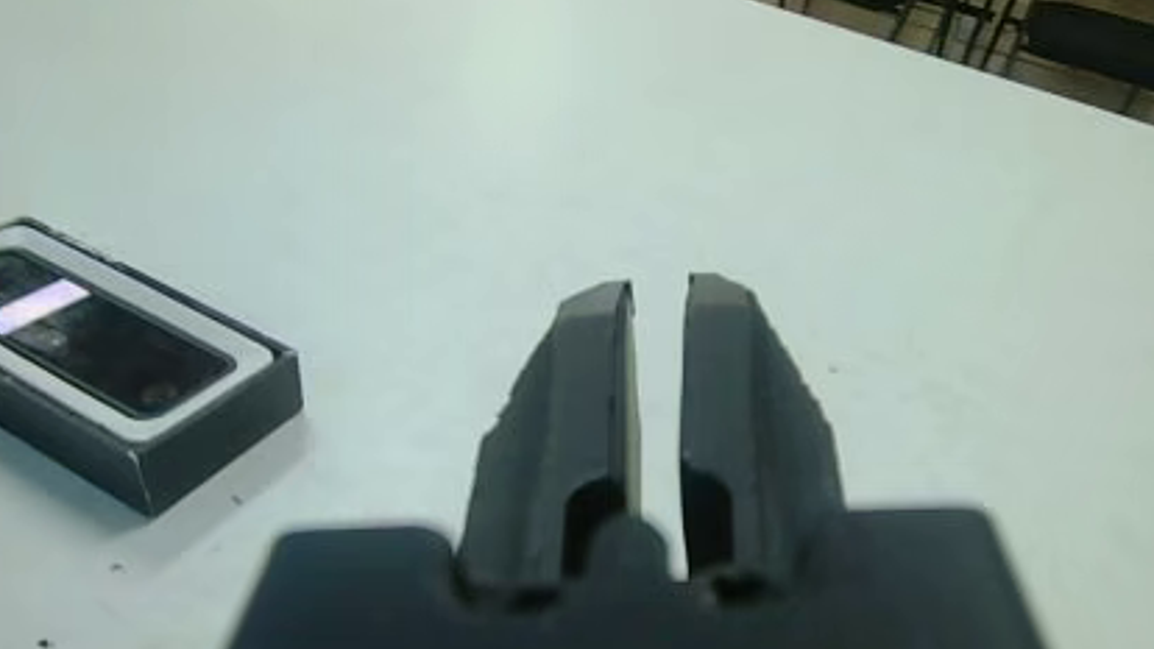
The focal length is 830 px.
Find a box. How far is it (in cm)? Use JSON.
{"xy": [140, 458], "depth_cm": 18.7}
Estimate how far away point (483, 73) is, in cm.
46.3
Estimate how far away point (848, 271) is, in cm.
35.2
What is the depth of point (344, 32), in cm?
47.7
